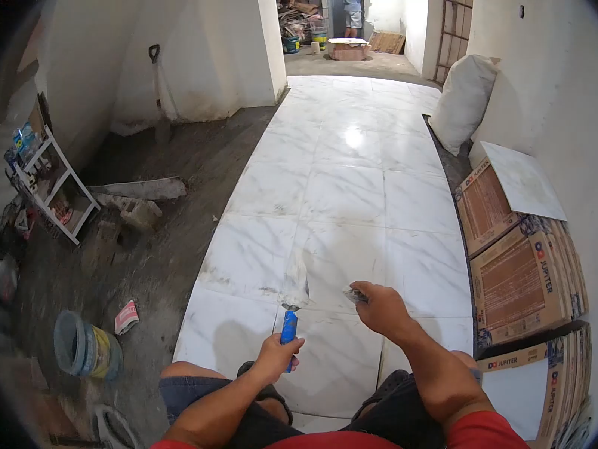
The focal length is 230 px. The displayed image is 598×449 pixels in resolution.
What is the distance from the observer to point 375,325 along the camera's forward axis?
14.39 inches

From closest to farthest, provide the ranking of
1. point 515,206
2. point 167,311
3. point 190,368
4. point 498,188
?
point 190,368 < point 515,206 < point 498,188 < point 167,311

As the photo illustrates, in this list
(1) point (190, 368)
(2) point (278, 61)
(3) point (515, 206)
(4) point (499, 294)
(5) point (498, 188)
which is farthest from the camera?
(2) point (278, 61)

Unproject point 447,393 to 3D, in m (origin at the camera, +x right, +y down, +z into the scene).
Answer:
(0.226, 0.265, 0.229)

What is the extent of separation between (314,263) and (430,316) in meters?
0.524

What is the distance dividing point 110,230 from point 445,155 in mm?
2192

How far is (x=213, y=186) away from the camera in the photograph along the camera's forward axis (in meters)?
1.272

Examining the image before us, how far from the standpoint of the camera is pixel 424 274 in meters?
0.835

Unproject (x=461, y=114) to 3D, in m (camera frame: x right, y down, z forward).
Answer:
(1.031, -0.716, 1.091)

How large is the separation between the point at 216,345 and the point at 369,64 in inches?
127.16

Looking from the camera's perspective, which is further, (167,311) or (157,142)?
(157,142)

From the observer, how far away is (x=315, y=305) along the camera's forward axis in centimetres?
83.4

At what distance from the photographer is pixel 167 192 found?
3.977 ft

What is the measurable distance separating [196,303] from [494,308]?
3.997 ft

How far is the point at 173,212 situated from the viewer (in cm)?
120.3

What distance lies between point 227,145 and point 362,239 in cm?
113.2

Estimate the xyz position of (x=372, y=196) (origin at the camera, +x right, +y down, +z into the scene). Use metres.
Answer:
(0.357, -0.136, 1.090)

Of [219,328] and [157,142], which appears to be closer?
[219,328]

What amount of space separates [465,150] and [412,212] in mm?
850

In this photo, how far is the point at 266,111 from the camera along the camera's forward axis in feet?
5.634

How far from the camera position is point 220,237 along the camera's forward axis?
3.471 ft

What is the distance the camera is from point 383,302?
14.63 inches

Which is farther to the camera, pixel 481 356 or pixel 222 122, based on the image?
pixel 222 122
